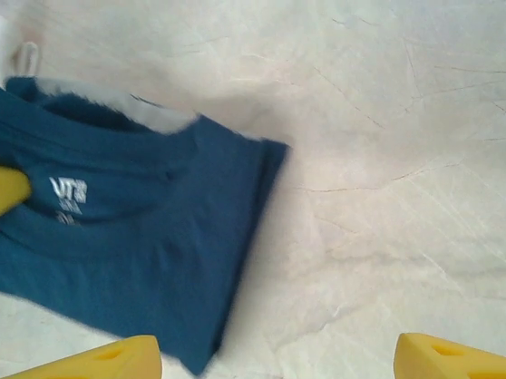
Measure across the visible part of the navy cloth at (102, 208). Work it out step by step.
Actual size ~ 13.6 cm
Edges: (66, 316), (133, 121)
Apparent size = sqrt((133 - 66)**2 + (316 - 121)**2) = 206 px
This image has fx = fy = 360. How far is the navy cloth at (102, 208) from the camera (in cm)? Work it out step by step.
Depth = focal length * actual size / apparent size = 360 * 13.6 / 206 = 23.8 cm
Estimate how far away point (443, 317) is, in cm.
17.4
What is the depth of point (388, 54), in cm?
20.1
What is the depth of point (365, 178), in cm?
20.2
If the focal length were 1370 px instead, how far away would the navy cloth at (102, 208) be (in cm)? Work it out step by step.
Depth = focal length * actual size / apparent size = 1370 * 13.6 / 206 = 90.4 cm
